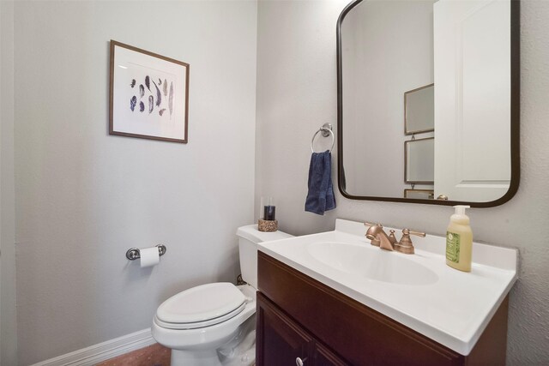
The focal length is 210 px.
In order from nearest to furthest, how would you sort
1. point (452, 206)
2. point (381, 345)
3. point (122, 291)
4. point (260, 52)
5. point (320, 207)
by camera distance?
1. point (381, 345)
2. point (452, 206)
3. point (320, 207)
4. point (122, 291)
5. point (260, 52)

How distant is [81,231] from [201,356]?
3.01 feet

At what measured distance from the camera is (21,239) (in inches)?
40.2

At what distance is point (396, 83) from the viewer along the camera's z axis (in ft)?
2.85

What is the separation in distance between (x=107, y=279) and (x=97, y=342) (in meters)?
0.36

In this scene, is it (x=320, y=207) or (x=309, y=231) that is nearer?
(x=320, y=207)

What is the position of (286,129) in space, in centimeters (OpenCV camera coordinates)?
(8, -37, 141)

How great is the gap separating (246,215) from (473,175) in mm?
1375

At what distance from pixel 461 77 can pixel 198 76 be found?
1.44m

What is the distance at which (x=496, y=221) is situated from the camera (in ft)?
2.04

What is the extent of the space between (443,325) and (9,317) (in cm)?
171

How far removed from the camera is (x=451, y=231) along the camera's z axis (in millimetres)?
589

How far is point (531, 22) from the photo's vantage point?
57cm

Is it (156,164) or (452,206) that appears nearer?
(452,206)

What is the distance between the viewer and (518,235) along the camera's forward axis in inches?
23.0

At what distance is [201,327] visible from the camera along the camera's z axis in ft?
3.04

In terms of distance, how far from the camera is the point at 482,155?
0.65 meters

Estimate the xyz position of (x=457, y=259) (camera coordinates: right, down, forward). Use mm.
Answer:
(510, 212, 581)

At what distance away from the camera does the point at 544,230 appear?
549 millimetres

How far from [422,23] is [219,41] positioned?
51.3 inches

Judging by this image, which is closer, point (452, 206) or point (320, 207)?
point (452, 206)

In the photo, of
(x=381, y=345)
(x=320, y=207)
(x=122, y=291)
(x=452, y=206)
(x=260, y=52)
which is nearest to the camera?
(x=381, y=345)

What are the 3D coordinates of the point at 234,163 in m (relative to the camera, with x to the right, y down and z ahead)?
(-0.31, -0.15, 1.63)
